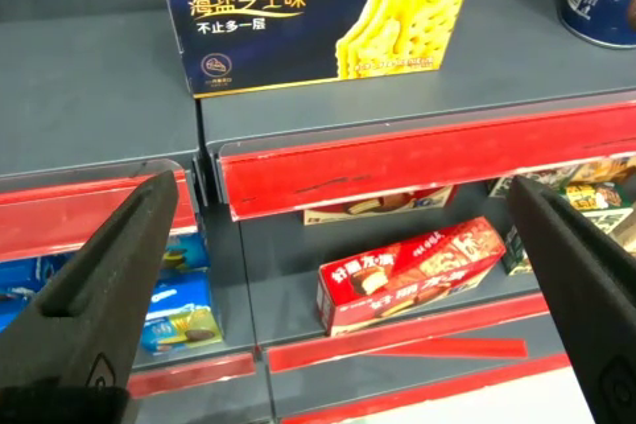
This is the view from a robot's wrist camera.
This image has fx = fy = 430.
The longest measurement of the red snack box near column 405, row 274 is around 23.2 cm.
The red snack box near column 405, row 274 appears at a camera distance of 48.3 cm.
